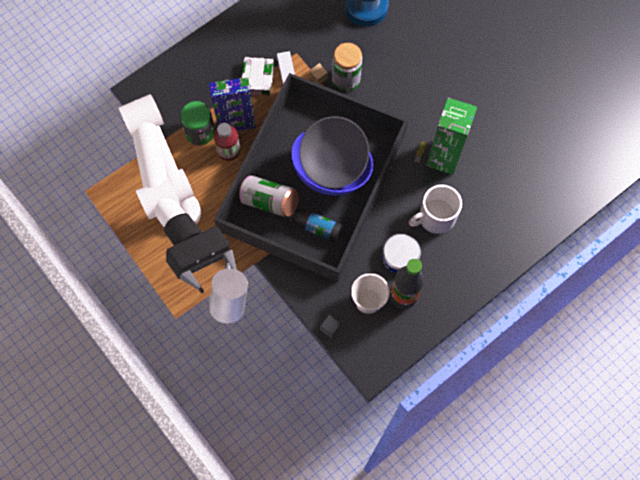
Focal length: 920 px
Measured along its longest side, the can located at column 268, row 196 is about 0.13 m.
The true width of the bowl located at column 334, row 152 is 0.16 m.
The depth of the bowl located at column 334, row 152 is 2.09 m.
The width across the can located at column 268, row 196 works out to 0.06 m.
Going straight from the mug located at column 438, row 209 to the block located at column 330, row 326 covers 0.38 m.
